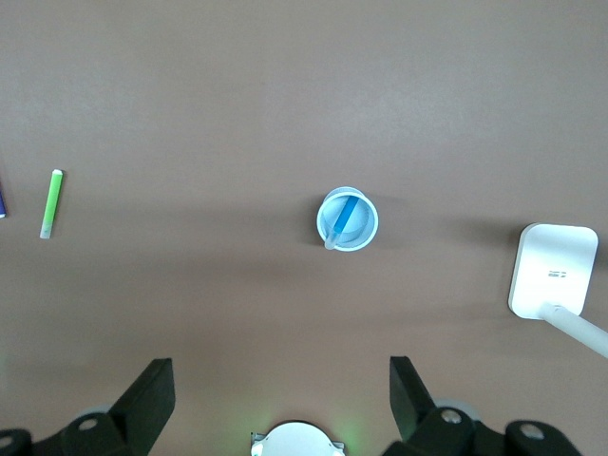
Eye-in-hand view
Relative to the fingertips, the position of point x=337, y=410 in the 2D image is lower.
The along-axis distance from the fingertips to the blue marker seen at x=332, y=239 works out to 41 cm.
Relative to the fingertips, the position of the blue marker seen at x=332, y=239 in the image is higher.
